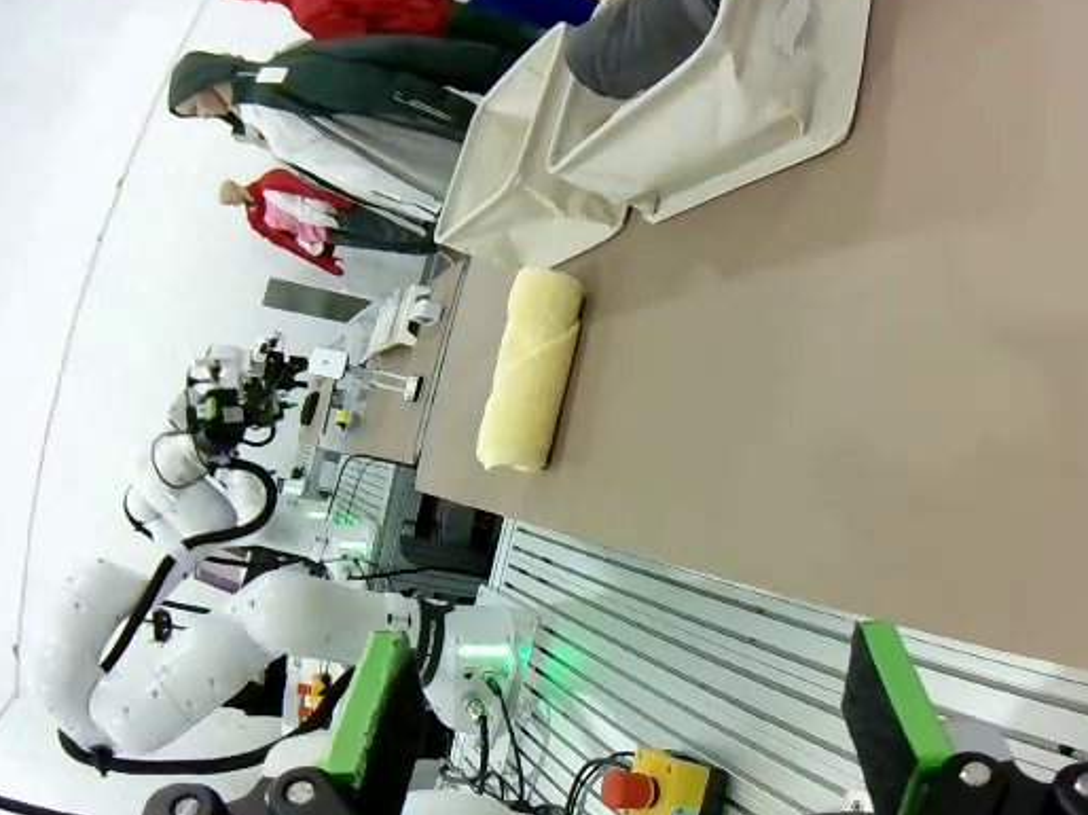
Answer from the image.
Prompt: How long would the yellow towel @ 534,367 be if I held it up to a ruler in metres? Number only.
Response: 0.212

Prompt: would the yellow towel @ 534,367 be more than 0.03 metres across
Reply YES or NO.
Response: YES.

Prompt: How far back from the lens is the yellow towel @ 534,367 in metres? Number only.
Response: 0.785

